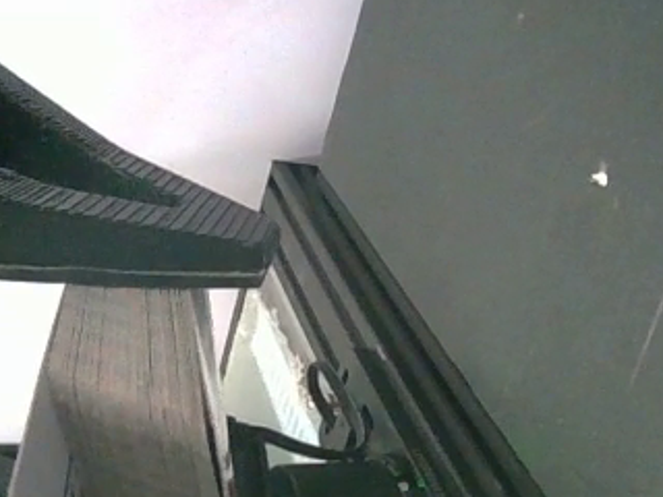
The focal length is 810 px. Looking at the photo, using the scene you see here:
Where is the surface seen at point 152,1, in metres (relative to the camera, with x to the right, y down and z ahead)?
(-0.115, -0.159, 0.522)

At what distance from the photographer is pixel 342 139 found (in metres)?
0.50

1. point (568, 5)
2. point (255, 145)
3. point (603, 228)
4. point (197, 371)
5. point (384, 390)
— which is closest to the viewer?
point (197, 371)

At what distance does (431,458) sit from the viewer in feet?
1.17

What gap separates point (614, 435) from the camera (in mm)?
270

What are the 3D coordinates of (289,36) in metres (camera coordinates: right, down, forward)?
(-0.029, -0.146, 0.563)

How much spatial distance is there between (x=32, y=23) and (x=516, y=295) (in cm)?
35.5

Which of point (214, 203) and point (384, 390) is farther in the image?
point (384, 390)

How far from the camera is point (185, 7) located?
0.53m

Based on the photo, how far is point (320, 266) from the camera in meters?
0.50

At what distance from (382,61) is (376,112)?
1.14 inches

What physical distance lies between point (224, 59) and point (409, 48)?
0.17 meters

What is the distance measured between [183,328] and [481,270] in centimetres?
26.5

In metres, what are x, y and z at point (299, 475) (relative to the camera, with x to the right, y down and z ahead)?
(-0.014, 0.098, 0.348)

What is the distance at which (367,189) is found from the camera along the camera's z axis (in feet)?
1.51

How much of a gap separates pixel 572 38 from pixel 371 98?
0.566 ft

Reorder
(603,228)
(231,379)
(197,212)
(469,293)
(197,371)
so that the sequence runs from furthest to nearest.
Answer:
(231,379)
(469,293)
(603,228)
(197,212)
(197,371)

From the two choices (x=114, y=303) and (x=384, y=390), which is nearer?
(x=114, y=303)

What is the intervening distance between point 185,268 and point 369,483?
0.877 ft

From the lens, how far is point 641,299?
26.4 cm

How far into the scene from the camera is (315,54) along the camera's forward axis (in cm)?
57.6

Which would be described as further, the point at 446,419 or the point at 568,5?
the point at 446,419

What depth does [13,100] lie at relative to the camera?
133 millimetres
